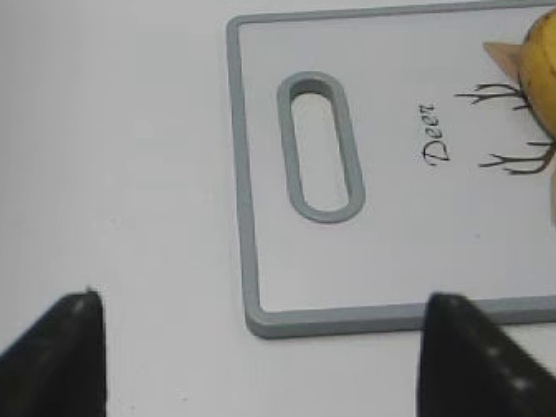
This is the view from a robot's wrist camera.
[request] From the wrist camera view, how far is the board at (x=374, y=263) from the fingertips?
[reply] about 29.3 cm
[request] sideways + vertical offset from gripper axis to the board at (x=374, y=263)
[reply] right: 6.0 cm / down: 12.7 cm
